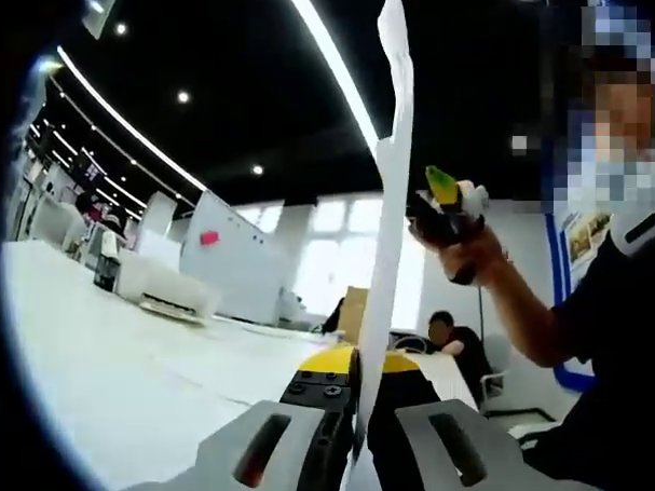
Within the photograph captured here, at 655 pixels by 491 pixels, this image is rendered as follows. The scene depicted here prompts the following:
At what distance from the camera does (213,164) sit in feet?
11.83

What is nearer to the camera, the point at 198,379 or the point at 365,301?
the point at 198,379

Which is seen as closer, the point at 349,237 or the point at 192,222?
the point at 192,222

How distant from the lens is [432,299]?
225.8cm

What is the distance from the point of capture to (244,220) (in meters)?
1.36

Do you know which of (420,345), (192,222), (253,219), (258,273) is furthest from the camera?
(253,219)

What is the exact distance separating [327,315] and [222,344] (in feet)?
7.64

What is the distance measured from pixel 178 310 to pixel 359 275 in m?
2.32

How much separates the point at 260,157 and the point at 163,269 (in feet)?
10.14

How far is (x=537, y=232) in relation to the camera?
1841mm

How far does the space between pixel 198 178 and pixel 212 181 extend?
0.35 metres

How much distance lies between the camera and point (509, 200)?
2.17m

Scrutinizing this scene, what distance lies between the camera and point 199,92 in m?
2.13

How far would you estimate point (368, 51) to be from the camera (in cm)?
149.2

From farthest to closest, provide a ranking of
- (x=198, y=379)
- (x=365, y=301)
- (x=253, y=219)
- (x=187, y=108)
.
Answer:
(x=253, y=219)
(x=187, y=108)
(x=365, y=301)
(x=198, y=379)

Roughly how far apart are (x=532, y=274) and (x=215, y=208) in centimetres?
297.8

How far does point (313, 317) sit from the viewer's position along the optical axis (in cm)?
278.7

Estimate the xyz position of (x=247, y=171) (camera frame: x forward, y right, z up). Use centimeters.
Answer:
(365.7, -141.7, 127.7)

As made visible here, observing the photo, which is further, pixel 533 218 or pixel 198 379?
pixel 533 218

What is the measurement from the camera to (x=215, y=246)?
45.76 inches

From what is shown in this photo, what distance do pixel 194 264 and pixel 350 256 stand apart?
2.16m

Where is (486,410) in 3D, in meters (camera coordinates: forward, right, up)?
(1.414, 1.535, -1.713)

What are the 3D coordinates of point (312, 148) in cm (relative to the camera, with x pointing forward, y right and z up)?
(293.3, -23.0, 132.9)
